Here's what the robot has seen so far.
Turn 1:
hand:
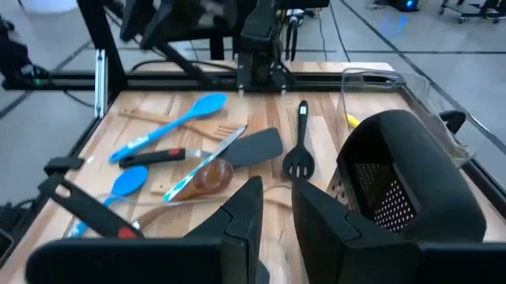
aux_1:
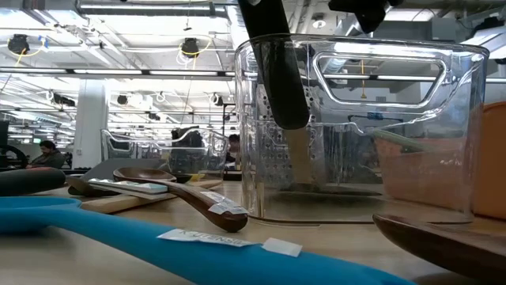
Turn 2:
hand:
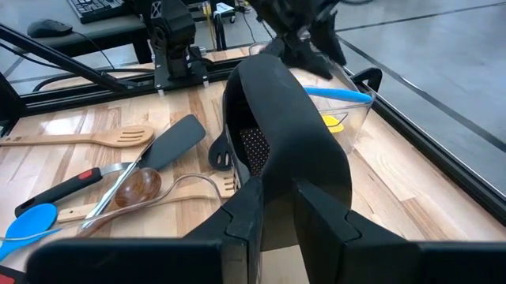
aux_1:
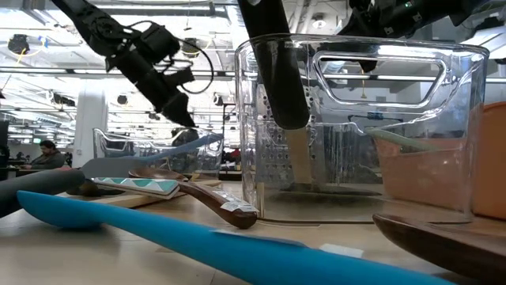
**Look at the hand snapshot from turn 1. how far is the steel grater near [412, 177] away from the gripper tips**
Approx. 94 millimetres.

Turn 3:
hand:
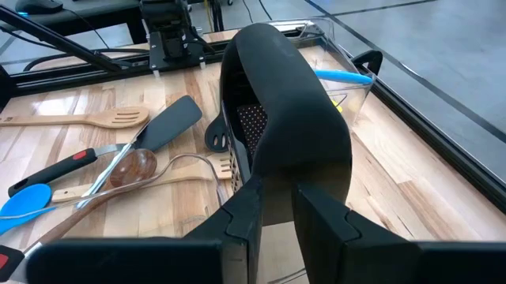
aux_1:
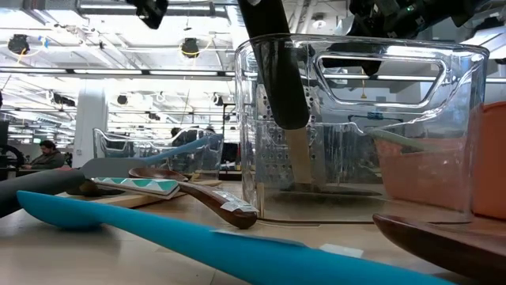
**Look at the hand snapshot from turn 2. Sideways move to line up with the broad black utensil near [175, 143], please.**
Left: 142 millimetres.

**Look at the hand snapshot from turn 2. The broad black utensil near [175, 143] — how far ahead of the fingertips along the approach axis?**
Approx. 306 millimetres.

